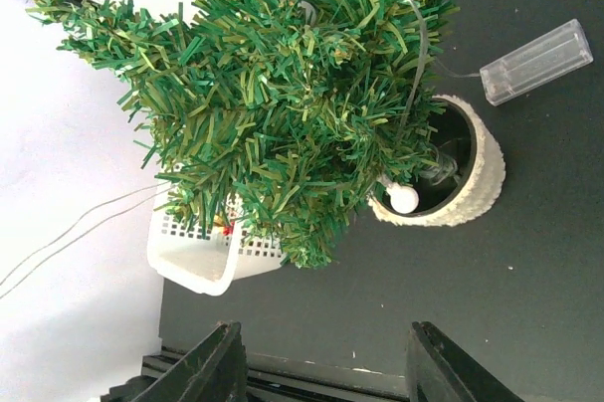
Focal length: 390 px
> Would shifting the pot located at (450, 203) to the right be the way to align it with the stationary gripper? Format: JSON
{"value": false}
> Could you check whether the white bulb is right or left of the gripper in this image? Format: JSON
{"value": "right"}
